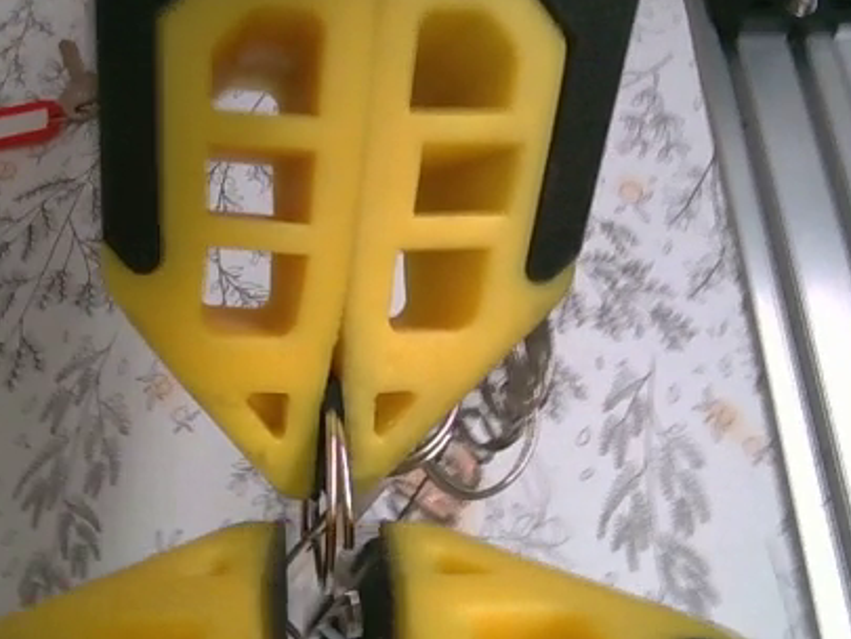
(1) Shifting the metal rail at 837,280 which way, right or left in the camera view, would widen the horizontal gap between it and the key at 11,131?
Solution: right
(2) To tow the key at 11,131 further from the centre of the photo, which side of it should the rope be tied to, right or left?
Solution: left
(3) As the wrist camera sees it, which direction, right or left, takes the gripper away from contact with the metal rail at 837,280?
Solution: left
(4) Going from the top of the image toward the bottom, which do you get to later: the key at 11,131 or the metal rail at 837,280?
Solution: the metal rail
